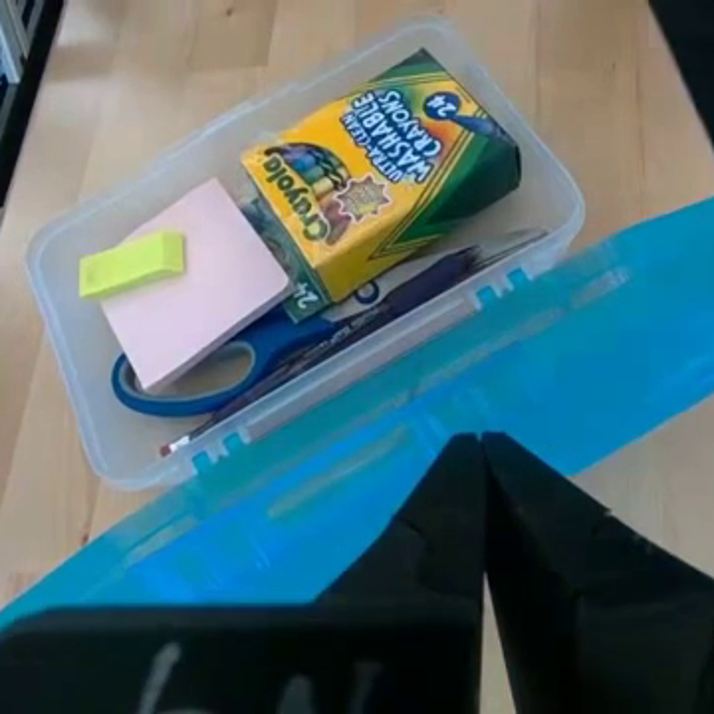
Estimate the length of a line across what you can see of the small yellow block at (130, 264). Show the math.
Physical span ≈ 4.7 cm
Edges: (79, 281), (183, 248)
Apparent span = √((183 − 79)² + (281 − 248)²) = 109 px
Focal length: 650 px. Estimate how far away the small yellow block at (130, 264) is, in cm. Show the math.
Depth = focal length × physical span ÷ apparent span = 650 × 4.7 ÷ 109 = 28.0 cm
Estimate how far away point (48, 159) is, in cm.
35.0
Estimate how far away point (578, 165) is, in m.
0.289
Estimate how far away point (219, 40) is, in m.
0.355
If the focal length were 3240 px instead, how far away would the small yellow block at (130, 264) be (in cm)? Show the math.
Depth = focal length × physical span ÷ apparent span = 3240 × 4.7 ÷ 109 = 139.7 cm
